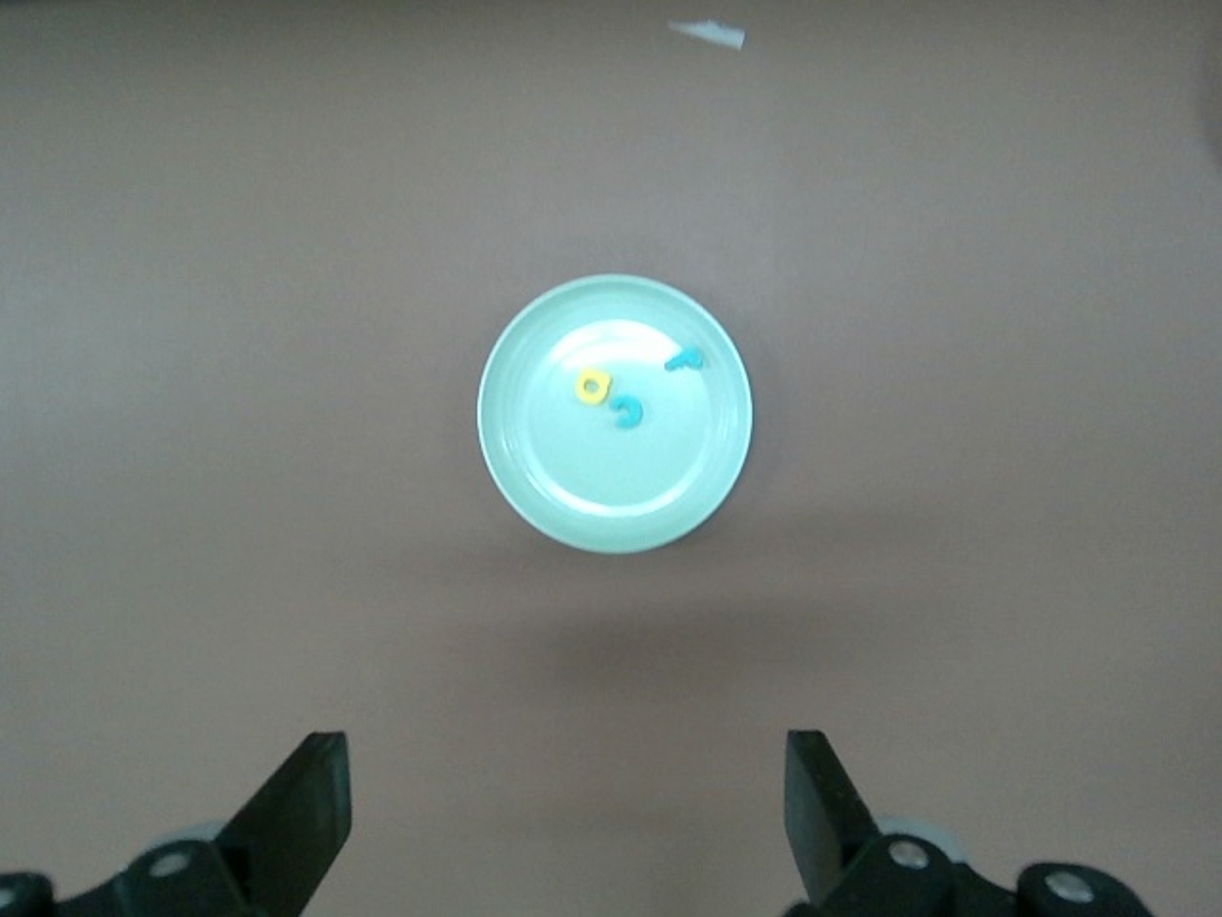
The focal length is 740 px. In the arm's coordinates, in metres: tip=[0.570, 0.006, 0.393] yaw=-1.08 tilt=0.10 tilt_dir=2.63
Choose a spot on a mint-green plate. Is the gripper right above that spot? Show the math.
Mint-green plate: pixel (575, 503)
Where the gripper would land: (649, 473)
Error right in the image ≈ -0.056 m
Error up in the image ≈ -0.021 m
Image right, in the arm's axes = (cos(yaw), sin(yaw)) = (cos(-1.08), sin(-1.08)) = (0.471, -0.882)
Image up, in the arm's axes = (-sin(yaw), cos(yaw)) = (0.882, 0.471)
Move = error right · image right + error up · image up = -0.056 · (0.471, -0.882) + (-0.021) · (0.882, 0.471) = (-0.045, 0.040) m
Target = tip + move = (0.570, 0.006) + (-0.045, 0.040) = (0.525, 0.046) m
Length of the move = √((-0.045)² + 0.040²) = 0.060 m
Lined up (within 0.02 m)? 0.060 ≥ 0.02, so no
